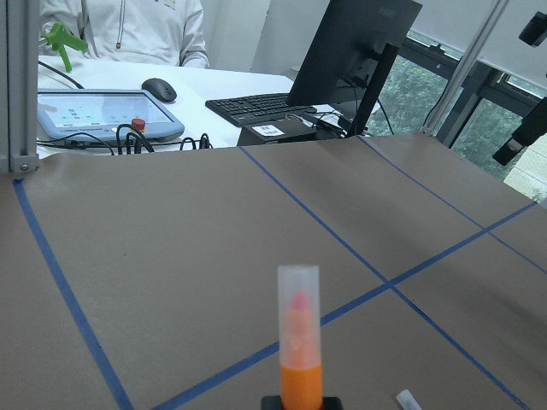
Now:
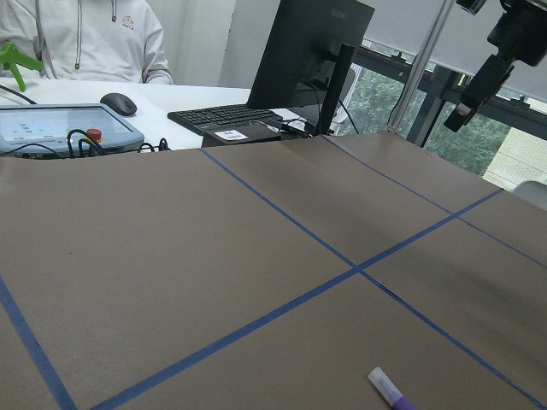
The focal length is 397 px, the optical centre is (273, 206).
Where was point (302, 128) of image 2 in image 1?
[335, 123]
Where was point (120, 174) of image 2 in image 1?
[167, 173]
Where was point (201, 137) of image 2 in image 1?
[238, 130]
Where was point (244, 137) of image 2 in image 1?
[281, 132]
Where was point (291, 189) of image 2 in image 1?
[327, 194]
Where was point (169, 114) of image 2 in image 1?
[207, 103]
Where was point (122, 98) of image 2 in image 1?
[163, 84]
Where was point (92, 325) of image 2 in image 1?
[146, 330]
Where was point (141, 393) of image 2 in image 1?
[191, 399]
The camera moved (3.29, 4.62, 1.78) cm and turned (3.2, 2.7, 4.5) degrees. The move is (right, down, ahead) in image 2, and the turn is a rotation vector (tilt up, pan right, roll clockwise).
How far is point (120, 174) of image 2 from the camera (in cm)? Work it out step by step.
In image 1: (167, 173)
Lens distortion: small
Corrected for the turn = (167, 173) rotated by (-3.2, -2.7, -4.5) degrees = (146, 204)
Shift in y = 204 − 174 = 30 px
Pixels from centre = 204 − 206 = -2 px
Depth = (focal length × move down − pixels from centre × move ahead) ÷ shift = (397 × 4.62 − (-2) × 1.78) ÷ 30 = (1834.14 − (-3.56)) ÷ 30 = 1837.7 ÷ 30 = 61.3 cm
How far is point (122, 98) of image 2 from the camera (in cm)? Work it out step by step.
In image 1: (163, 84)
Lens distortion: small
Corrected for the turn = (163, 84) rotated by (-3.2, -2.7, -4.5) degrees = (136, 116)
Shift in y = 116 − 98 = 18 px
Pixels from centre = 116 − 206 = -90 px
Depth = (focal length × move down − pixels from centre × move ahead) ÷ shift = (397 × 4.62 − (-90) × 1.78) ÷ 18 = (1834.14 − (-160.2)) ÷ 18 = 1994.34 ÷ 18 = 110.8 cm
